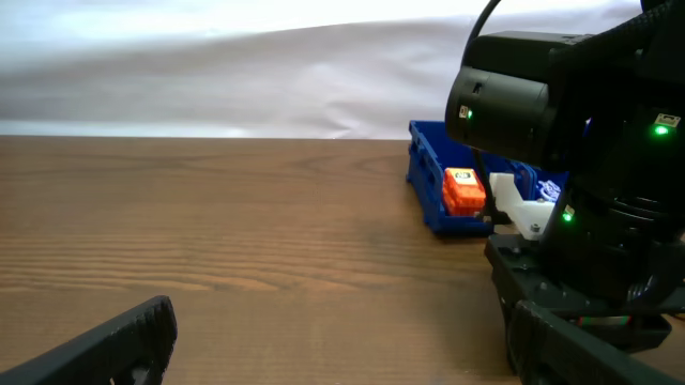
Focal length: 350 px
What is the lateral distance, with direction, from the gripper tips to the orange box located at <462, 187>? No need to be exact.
13 cm right

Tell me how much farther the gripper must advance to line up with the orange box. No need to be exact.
29 cm

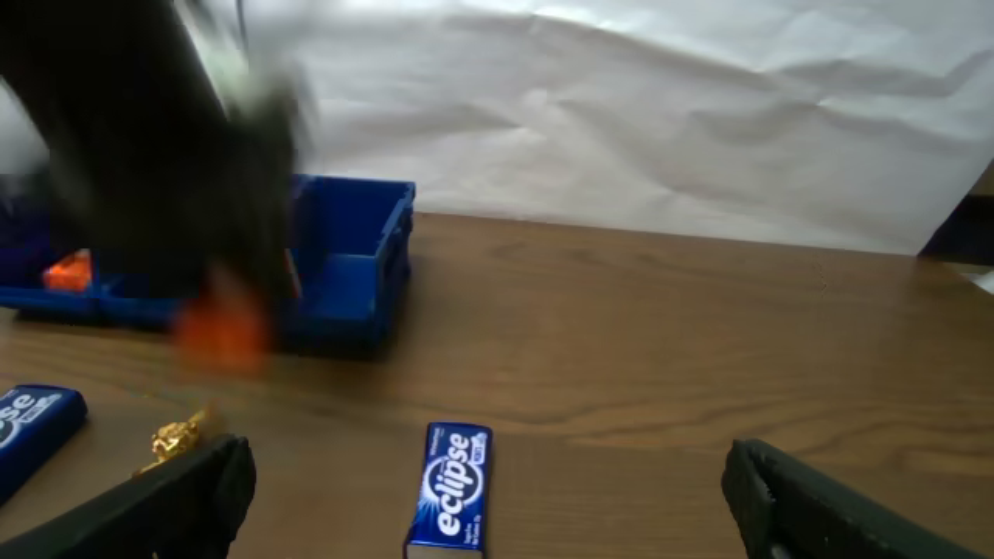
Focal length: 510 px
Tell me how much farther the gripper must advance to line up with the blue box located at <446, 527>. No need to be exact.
9 cm

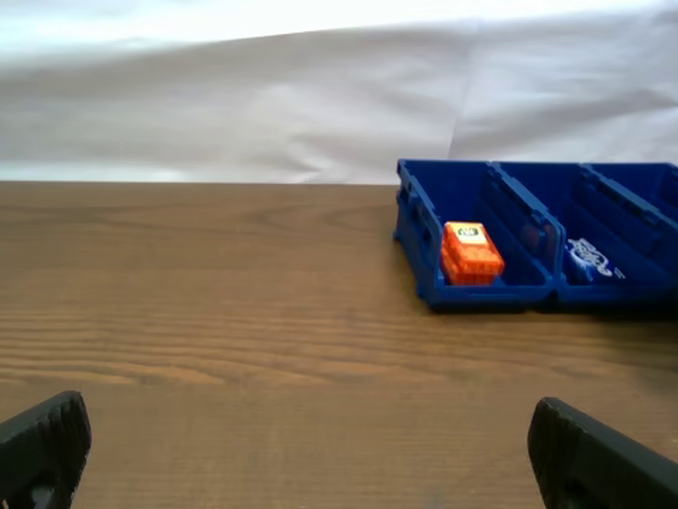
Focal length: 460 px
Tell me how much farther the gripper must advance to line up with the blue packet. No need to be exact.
29 cm

